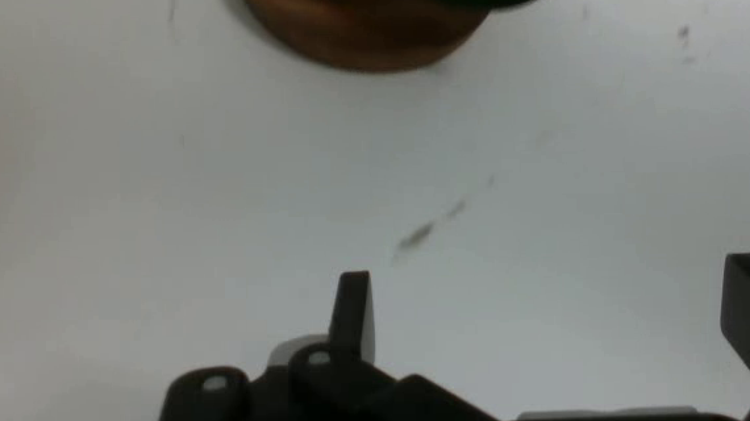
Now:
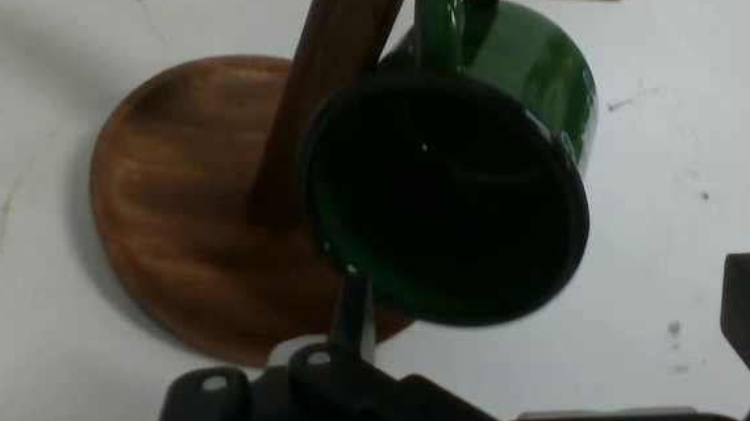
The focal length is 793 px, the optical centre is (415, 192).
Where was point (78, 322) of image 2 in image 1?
[239, 50]
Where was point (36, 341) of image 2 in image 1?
[215, 63]
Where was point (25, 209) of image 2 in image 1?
out of view
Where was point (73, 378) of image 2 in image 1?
[244, 84]
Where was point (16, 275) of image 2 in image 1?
[190, 22]
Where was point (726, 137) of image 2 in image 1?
out of view
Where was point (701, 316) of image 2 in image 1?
[707, 22]
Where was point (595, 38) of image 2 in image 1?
out of view
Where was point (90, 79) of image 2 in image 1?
out of view
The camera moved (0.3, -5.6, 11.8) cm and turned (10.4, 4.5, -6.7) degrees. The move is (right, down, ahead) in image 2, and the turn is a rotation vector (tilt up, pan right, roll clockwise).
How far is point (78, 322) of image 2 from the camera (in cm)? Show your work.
Match in image 1: (239, 50)
Lens distortion: small
Corrected for the turn = (239, 50) rotated by (-10.4, -4.5, 6.7) degrees = (186, 171)
Disparity in y = 171 − 322 = -151 px
Pixels from centre = 171 − 192 = -21 px
Depth = (focal length × move down − pixels from centre × move ahead) / disparity = (793 × (-5.6) − (-21) × 11.8) / (-151) = (-4440.8 − (-247.8)) / (-151) = -4193 / (-151) = 27.8 cm
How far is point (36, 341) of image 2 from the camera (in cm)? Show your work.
Match in image 1: (215, 63)
Lens distortion: small
Corrected for the turn = (215, 63) rotated by (-10.4, -4.5, 6.7) degrees = (159, 180)
Disparity in y = 180 − 341 = -161 px
Pixels from centre = 180 − 192 = -12 px
Depth = (focal length × move down − pixels from centre × move ahead) / disparity = (793 × (-5.6) − (-12) × 11.8) / (-161) = (-4440.8 − (-141.6)) / (-161) = -4299.2 / (-161) = 26.7 cm
